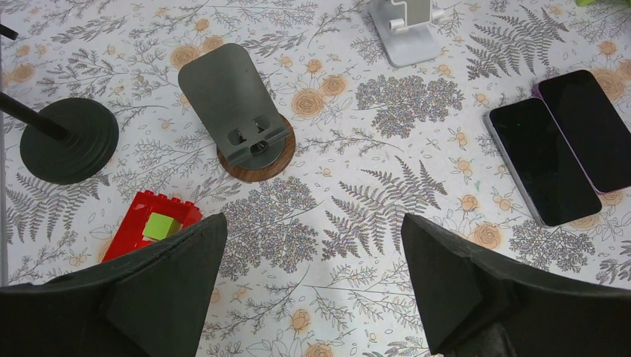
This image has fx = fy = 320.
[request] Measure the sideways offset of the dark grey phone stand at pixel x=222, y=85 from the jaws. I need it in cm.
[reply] Left by 8.4 cm.
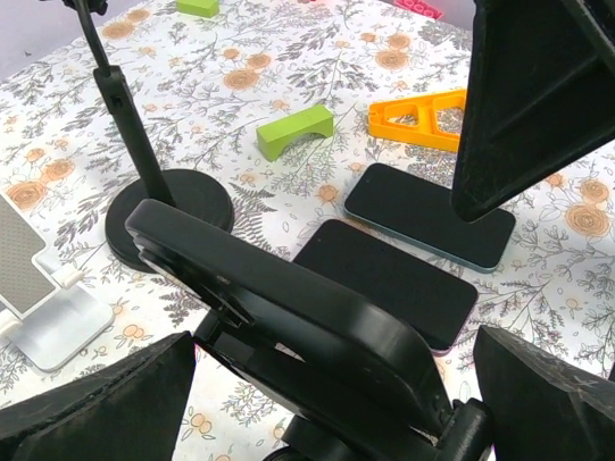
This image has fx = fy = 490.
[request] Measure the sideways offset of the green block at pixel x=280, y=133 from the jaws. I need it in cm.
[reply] Left by 6.1 cm.
